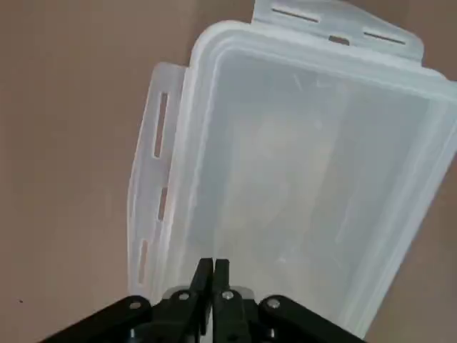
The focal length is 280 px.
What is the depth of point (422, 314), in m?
0.361
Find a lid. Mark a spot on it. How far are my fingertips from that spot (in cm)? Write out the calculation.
Where the fingertips would meet: at (214, 269), depth ≈ 15.6 cm
Lid: at (300, 156), depth ≈ 27.9 cm
Ahead = object depth − fingertip depth = 27.9 − 15.6 = 12.3 cm
Right of the fingertips ≈ 8.0 cm
Down from the fingertips ≈ -7.1 cm
Total distance = √(ahead² + right² + down²) = √(12.3² + 8.0² + (-7.1)²) = 16.3 cm
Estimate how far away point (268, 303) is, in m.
0.101
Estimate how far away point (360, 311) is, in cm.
31.2
